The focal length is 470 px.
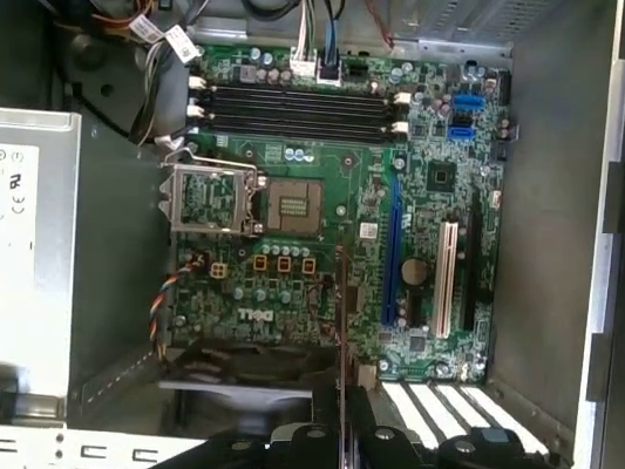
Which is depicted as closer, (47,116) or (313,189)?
(47,116)

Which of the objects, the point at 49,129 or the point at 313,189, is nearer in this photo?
the point at 49,129

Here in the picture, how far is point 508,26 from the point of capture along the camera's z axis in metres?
0.333

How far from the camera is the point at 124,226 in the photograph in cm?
26.8

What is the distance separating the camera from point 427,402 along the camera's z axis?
0.314m

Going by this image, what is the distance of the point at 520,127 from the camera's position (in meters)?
0.341

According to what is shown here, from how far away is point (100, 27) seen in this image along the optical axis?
0.314 metres

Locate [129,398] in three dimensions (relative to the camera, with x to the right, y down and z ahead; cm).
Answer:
(-10.8, 9.6, 26.6)

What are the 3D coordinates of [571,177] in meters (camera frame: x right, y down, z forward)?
(0.153, -0.033, 0.275)

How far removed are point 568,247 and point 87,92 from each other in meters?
0.355

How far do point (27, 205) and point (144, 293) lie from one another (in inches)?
4.52

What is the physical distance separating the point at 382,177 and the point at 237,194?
4.34 inches

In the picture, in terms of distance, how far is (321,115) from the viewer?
1.150ft

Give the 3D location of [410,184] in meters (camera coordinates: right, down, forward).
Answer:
(0.075, -0.038, 0.356)

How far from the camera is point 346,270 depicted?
1.152ft

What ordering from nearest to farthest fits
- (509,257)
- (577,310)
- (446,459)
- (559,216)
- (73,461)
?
(446,459), (73,461), (577,310), (559,216), (509,257)

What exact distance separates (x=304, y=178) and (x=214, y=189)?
68mm

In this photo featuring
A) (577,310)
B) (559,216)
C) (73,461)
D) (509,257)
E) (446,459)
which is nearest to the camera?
(446,459)

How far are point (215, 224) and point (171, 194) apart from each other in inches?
1.46

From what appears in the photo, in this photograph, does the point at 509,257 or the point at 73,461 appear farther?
the point at 509,257

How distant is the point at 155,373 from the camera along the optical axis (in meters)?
0.319

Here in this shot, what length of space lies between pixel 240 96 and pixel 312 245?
0.122 m

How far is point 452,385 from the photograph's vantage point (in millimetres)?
354
